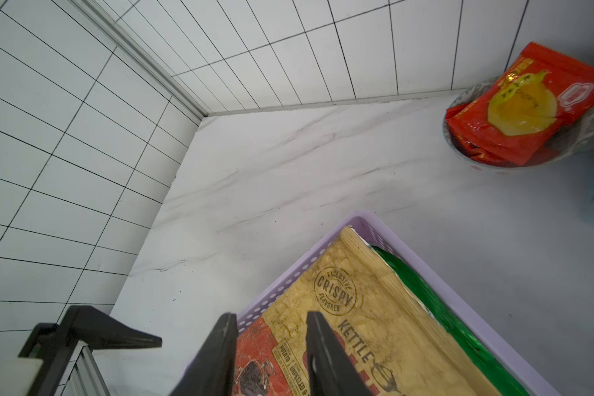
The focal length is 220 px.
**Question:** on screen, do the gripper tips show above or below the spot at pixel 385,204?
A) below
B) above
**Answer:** A

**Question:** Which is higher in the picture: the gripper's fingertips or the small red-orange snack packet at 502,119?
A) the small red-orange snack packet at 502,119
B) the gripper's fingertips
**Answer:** A

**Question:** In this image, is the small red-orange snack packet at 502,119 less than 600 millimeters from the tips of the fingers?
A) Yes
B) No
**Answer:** A

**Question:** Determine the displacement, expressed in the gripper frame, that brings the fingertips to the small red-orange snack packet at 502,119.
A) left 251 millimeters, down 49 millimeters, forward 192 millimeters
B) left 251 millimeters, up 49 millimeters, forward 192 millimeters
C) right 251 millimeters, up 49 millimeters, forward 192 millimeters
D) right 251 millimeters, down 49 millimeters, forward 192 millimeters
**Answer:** C

